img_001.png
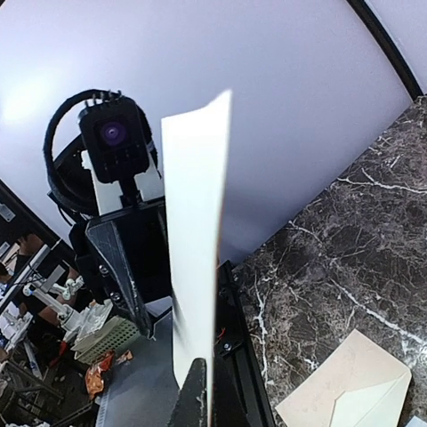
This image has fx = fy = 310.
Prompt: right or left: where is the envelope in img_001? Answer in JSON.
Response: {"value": "right"}

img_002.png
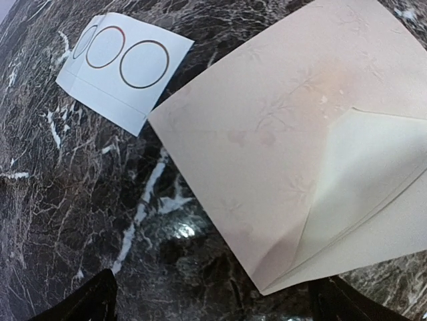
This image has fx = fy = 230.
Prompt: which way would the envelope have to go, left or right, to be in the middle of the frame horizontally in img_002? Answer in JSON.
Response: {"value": "left"}

